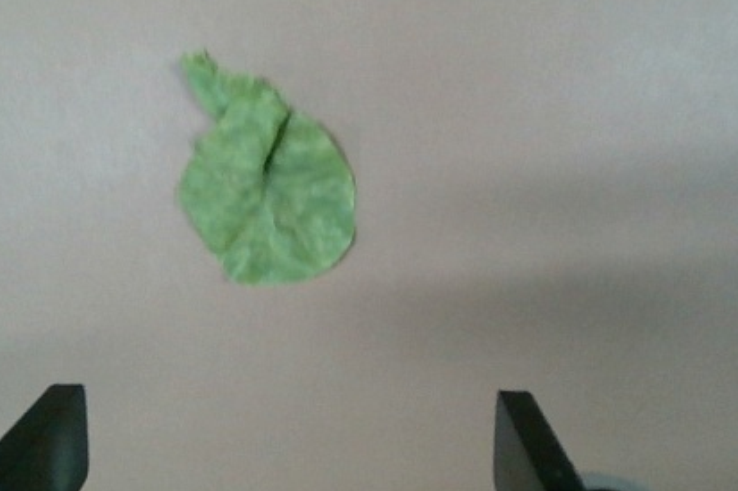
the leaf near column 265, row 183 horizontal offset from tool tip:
Left 33 mm.
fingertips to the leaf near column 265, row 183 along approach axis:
258 mm.
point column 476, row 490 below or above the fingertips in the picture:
Below.
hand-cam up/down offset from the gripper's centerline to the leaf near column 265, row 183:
Up 28 mm.
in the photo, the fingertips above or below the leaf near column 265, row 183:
Below.
